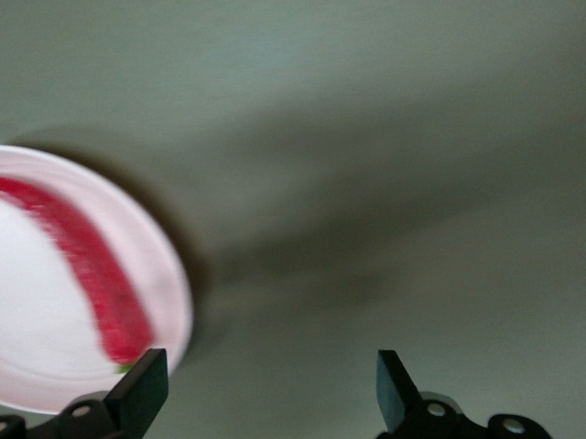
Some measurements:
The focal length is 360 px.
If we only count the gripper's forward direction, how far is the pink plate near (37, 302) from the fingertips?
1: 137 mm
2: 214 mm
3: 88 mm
3: 88 mm
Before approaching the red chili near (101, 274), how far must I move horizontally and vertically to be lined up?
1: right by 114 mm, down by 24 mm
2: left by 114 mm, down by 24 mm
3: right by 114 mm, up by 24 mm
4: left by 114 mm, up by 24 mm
4: left by 114 mm, up by 24 mm
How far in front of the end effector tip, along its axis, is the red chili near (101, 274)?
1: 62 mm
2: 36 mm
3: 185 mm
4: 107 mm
1: 62 mm
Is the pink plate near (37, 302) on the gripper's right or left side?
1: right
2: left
2: left
